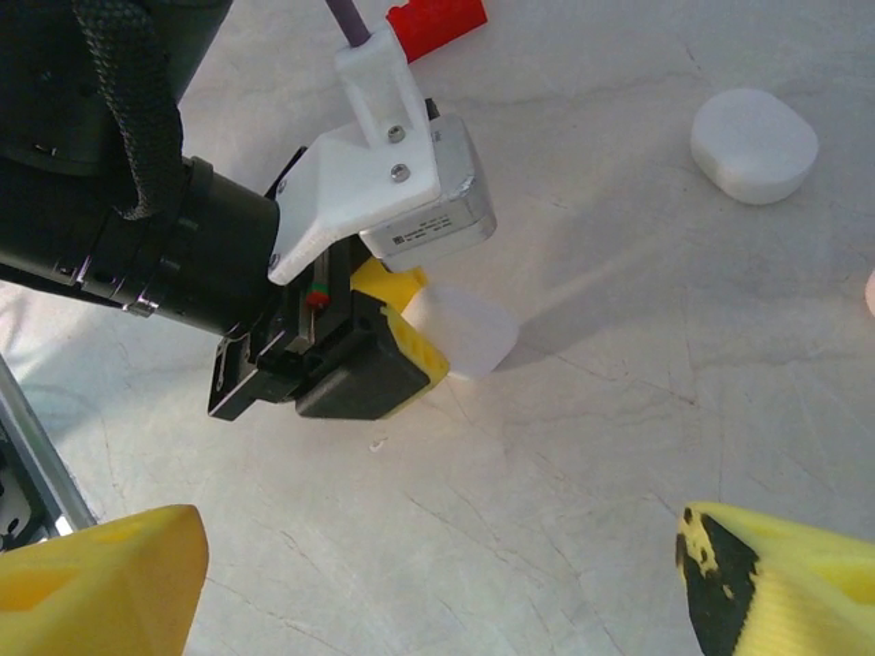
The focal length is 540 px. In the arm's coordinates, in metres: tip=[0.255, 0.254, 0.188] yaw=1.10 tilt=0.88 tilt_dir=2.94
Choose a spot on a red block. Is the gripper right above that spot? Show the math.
Red block: pixel (427, 26)
Going straight down, the gripper lands at: (556, 540)
Gap right in the image ≈ -0.052 m
Gap up in the image ≈ 0.323 m
Image right, in the arm's axes = (cos(yaw), sin(yaw)) = (cos(1.10), sin(1.10)) = (0.454, 0.891)
Image up, in the arm's axes = (-sin(yaw), cos(yaw)) = (-0.891, 0.454)
Move = gap right · image right + gap up · image up = -0.052 · (0.454, 0.891) + 0.323 · (-0.891, 0.454) = (-0.311, 0.100) m
Goal = tip + move = (0.255, 0.254) + (-0.311, 0.100) = (-0.056, 0.354) m
Length of the move = √((-0.311)² + 0.100²) = 0.327 m
Lined up (within 0.02 m)? 0.327 ≥ 0.02, so no
